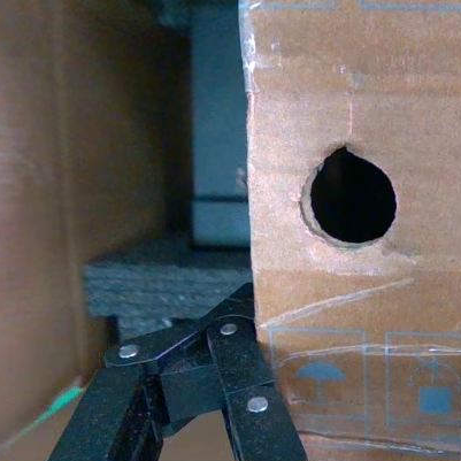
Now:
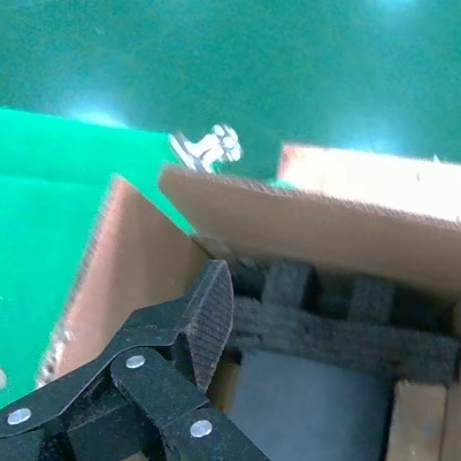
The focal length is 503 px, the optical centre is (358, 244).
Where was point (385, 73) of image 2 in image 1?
out of view
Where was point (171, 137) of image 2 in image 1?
out of view
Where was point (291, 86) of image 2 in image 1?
out of view
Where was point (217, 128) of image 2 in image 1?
out of view
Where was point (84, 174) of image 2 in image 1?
out of view
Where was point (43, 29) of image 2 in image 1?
out of view
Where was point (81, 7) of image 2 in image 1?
out of view
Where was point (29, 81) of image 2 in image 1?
out of view
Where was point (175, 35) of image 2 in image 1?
out of view
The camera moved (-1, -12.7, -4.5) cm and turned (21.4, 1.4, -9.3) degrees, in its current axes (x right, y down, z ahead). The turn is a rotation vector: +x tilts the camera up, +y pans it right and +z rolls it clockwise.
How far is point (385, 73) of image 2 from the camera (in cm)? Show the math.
Same point in image 1: out of view, so can't triangulate
Estimated depth ≈ 52.4 cm
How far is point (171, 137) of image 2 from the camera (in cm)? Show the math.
Same point in image 1: out of view, so can't triangulate
Estimated depth ≈ 49.5 cm
